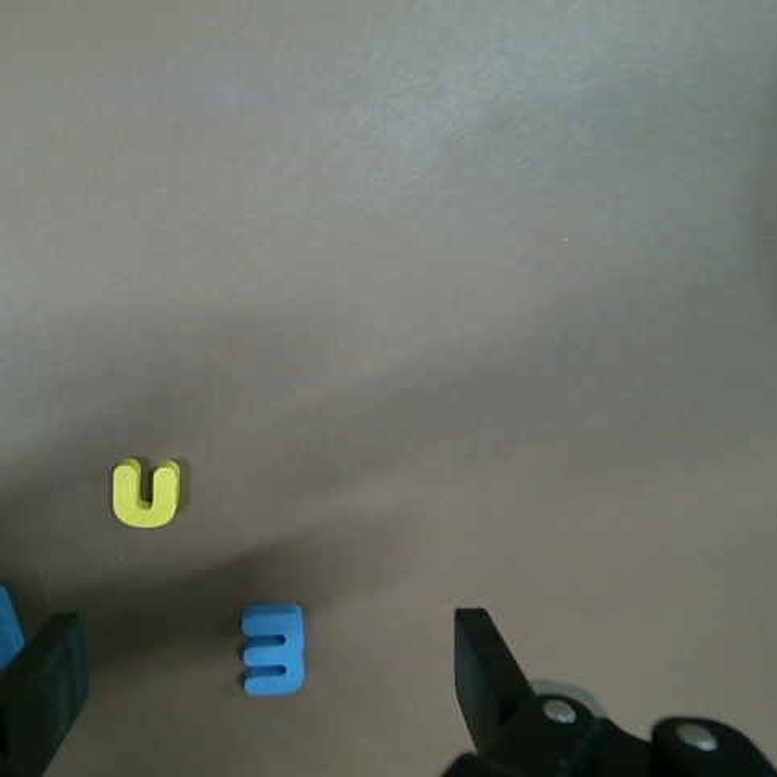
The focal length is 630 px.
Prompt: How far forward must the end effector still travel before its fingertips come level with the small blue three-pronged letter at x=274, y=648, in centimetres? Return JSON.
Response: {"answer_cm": 7.9}

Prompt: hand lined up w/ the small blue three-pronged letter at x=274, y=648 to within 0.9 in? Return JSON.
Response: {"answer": false}

